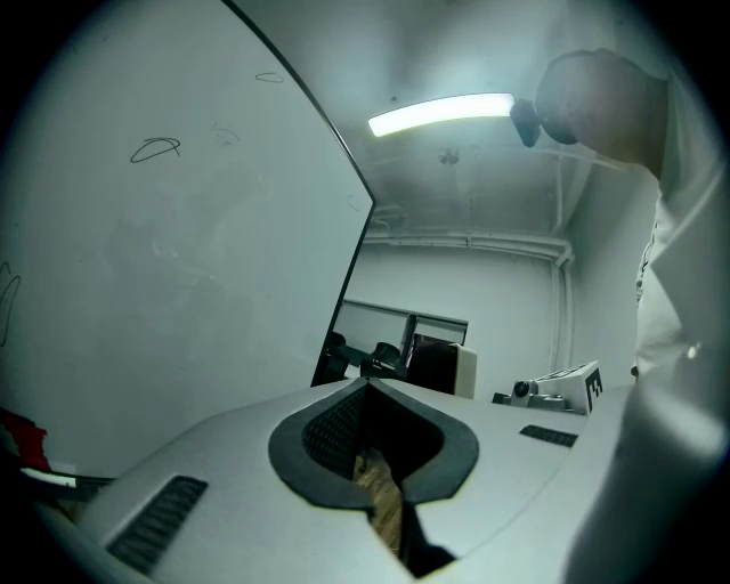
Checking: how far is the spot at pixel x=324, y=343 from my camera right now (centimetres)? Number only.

49.1

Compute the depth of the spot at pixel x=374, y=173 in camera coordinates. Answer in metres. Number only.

2.054

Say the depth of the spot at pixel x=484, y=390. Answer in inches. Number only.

64.6

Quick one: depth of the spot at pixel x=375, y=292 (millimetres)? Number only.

2779

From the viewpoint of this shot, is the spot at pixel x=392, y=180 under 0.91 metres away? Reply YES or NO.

NO.

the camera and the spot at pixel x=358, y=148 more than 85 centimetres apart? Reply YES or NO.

YES.

